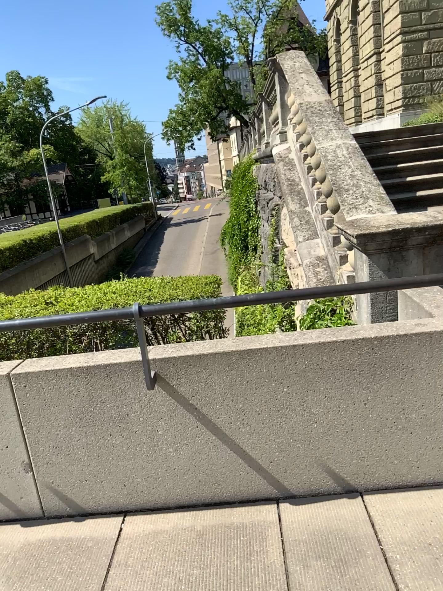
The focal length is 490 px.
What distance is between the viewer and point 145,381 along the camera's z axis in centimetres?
224

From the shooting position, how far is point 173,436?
231 cm

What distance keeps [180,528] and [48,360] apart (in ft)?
3.17

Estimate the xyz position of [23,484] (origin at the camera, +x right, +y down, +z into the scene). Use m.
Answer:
(-0.96, 0.95, 2.38)

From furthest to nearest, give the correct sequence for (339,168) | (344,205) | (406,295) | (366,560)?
(339,168) → (344,205) → (406,295) → (366,560)

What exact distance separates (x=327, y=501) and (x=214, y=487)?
53 centimetres

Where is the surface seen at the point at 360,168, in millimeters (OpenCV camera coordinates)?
(1059, -914, 3727)

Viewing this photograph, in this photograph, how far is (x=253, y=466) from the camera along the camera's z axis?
2344 mm

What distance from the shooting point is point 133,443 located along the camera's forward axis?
7.60 feet

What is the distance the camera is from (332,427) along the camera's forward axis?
2289 millimetres

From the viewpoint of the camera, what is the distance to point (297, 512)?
2223 millimetres

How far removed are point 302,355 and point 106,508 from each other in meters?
1.22

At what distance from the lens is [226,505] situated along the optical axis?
7.70 feet

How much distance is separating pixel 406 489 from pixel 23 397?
185 centimetres

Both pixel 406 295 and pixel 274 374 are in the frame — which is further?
pixel 406 295

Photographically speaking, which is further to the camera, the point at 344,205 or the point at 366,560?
the point at 344,205

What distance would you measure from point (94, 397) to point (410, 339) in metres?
1.45

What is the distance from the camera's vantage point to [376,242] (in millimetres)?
2951

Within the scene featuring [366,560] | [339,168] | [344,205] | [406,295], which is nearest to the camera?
[366,560]

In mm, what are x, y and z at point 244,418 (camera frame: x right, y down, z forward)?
(112, 597, 2277)

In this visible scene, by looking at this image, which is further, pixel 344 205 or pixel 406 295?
pixel 344 205

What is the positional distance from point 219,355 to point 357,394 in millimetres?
662

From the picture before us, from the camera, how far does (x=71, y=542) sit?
2227 mm
